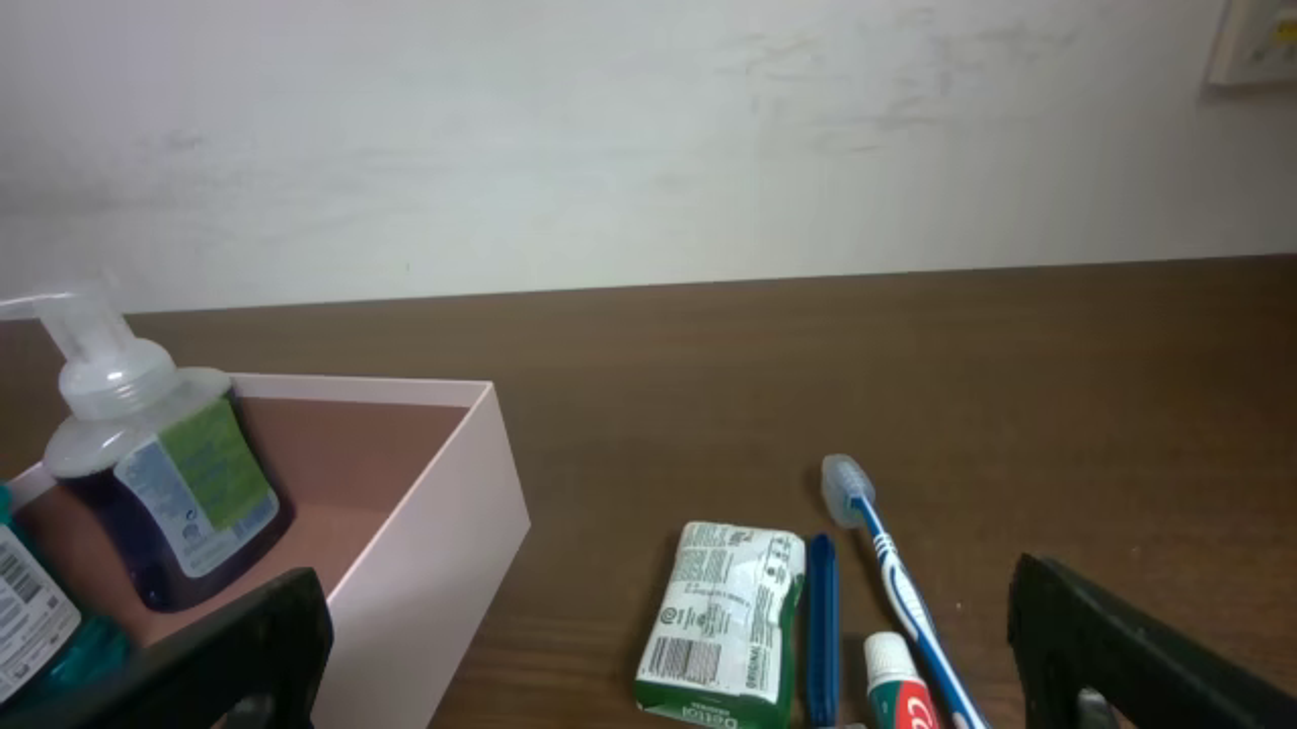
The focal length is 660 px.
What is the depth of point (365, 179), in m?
0.61
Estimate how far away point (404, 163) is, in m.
0.60
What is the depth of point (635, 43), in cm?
52.8
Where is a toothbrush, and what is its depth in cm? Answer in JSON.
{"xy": [890, 568], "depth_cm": 28.7}
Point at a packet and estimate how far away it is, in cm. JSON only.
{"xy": [718, 622], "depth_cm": 25.4}
